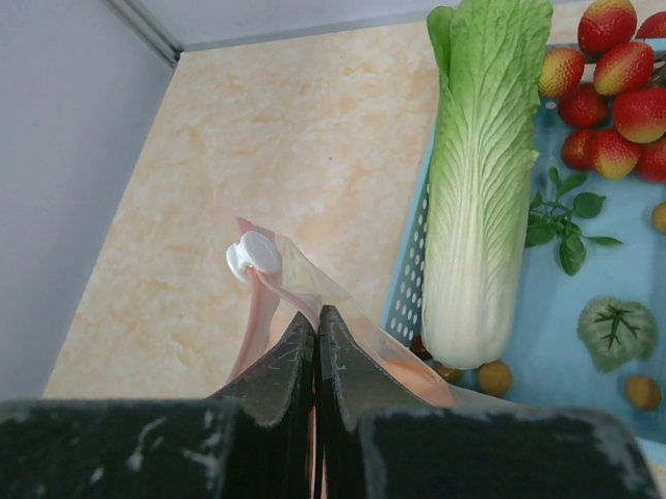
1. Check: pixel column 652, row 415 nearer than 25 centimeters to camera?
Nope
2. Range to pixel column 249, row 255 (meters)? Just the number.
0.14
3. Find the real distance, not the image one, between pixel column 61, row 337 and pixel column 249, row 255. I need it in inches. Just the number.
26
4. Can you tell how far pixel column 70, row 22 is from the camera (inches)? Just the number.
25
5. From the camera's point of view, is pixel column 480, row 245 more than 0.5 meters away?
Nope
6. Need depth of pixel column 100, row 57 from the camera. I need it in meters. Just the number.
0.67
